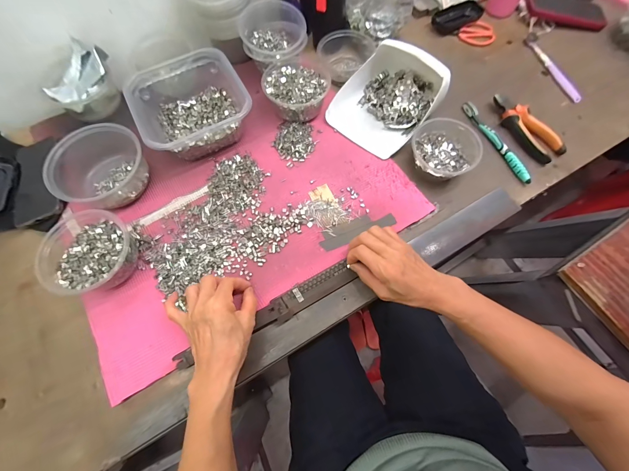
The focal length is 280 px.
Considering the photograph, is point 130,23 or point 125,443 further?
point 130,23

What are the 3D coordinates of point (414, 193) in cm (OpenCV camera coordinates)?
(16.5, -6.9, 45.4)

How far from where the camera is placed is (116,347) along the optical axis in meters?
0.38

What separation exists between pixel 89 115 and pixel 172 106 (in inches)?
5.57

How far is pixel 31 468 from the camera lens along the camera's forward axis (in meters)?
0.34

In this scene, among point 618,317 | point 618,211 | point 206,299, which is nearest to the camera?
point 206,299

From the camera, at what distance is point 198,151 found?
45.4 centimetres

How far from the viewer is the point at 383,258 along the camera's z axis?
13.54 inches

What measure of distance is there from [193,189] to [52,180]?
0.613 ft

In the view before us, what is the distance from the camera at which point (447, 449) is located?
391 millimetres

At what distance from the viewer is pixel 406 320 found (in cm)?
55.3

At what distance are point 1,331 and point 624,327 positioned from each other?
91.2cm

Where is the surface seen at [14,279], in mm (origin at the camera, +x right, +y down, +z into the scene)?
(-462, 67, 426)

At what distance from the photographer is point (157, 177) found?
1.532 ft

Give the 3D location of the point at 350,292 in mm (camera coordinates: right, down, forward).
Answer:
(53, 85, 410)

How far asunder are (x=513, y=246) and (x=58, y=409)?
3.746ft

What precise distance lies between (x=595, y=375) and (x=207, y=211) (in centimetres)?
53.0

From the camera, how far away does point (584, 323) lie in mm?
465

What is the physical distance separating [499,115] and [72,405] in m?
0.81

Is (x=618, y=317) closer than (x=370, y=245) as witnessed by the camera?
No

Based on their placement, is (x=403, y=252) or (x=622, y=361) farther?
(x=622, y=361)

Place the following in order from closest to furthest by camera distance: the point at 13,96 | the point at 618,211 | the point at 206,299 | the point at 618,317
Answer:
the point at 206,299 < the point at 618,317 < the point at 13,96 < the point at 618,211

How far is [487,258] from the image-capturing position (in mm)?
1083
